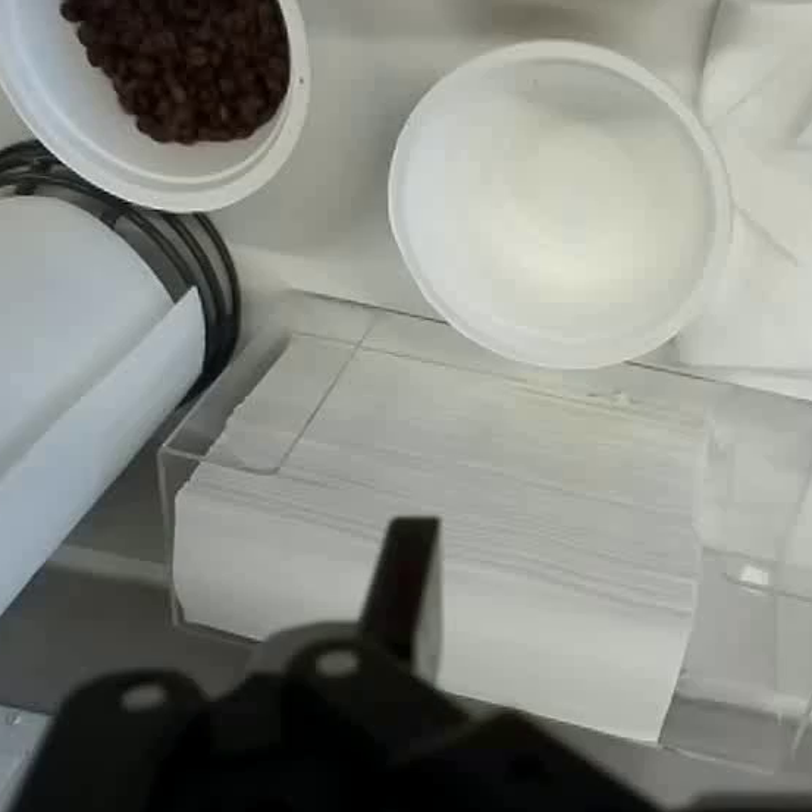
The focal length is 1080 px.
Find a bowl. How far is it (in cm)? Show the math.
Pixel: (557, 169)
Endpoints: (484, 54), (636, 357)
Span in the image = √((636 - 484)² + (357 - 54)²) = 339 px
Physical span ≈ 15.7 cm
Distance = focal length · physical span / span in the image = 1080 · 15.7 / 339 = 50.0 cm
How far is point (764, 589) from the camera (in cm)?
60.1
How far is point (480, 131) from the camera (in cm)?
50.2
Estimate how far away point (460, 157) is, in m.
0.505
